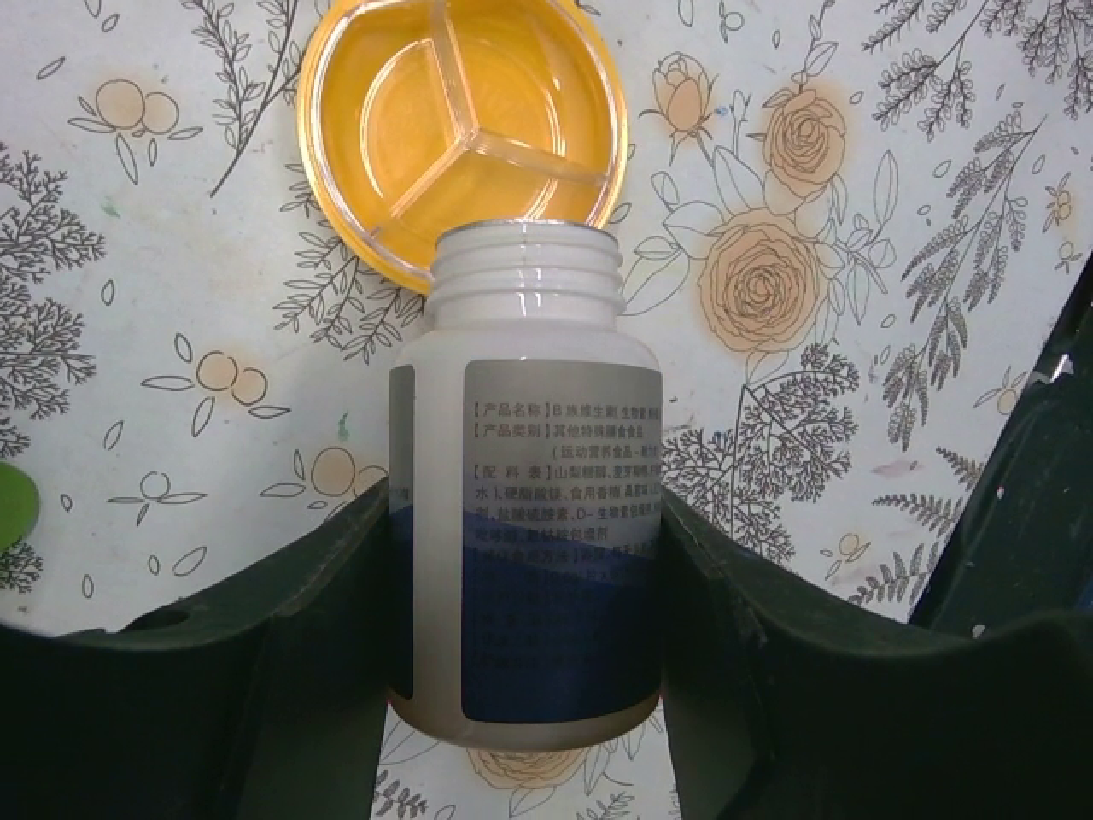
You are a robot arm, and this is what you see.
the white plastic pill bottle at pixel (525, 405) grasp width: 0.05 meters
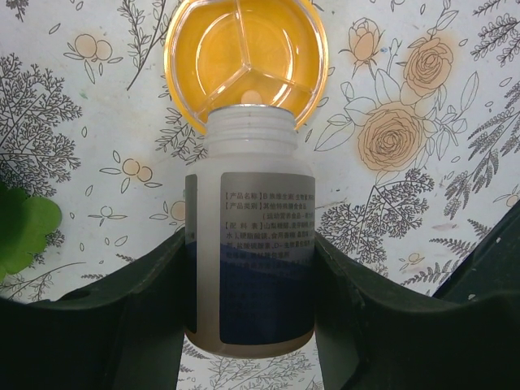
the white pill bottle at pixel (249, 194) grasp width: 0.05 meters
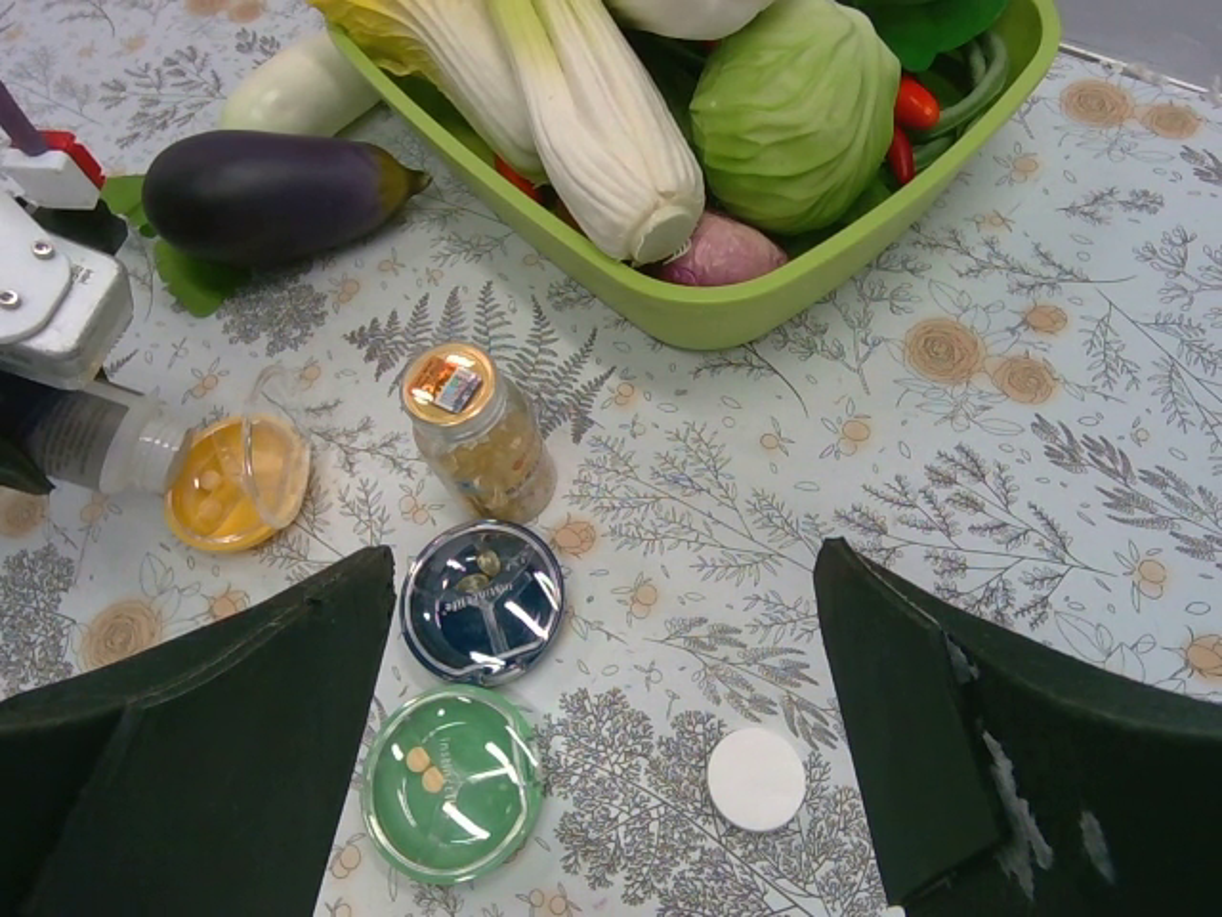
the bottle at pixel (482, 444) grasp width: 0.05 meters
